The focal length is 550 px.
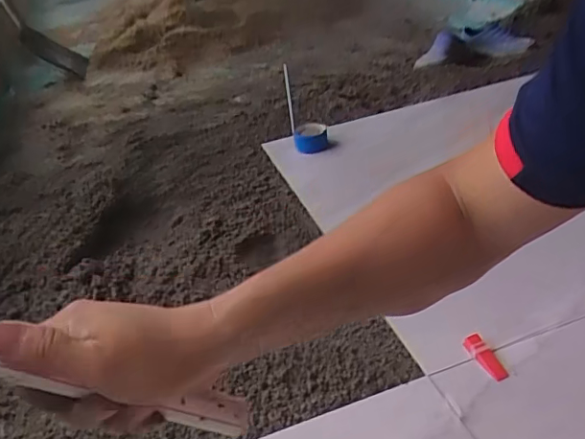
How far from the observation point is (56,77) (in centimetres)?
194.2

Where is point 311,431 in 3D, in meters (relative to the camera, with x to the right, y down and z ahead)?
(0.022, 0.246, 0.638)

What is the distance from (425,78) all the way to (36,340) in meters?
1.456

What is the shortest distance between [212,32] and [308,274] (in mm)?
2004

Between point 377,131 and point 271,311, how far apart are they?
39.99 inches

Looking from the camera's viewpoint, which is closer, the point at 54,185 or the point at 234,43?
the point at 54,185

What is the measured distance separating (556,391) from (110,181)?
0.867 m

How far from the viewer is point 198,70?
79.99 inches

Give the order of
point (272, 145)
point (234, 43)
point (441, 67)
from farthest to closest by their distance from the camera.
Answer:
point (234, 43), point (441, 67), point (272, 145)

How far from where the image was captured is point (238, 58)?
209.7 cm

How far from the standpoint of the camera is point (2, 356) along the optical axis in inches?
11.60

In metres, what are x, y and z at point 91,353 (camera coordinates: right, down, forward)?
(-0.110, 0.073, 0.301)

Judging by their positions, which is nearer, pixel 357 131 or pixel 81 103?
pixel 357 131

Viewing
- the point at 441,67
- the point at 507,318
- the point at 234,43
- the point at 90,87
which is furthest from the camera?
the point at 234,43

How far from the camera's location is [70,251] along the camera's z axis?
3.184ft

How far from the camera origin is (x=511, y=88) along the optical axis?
141.3 centimetres

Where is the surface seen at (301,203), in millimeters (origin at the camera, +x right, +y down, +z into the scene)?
(18, -31, 1077)

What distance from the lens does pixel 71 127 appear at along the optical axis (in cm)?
168.3

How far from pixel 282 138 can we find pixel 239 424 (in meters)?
0.965

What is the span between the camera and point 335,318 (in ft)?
1.220

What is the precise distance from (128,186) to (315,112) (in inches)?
20.75

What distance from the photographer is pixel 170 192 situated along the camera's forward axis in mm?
1136

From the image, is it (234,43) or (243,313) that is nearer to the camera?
(243,313)
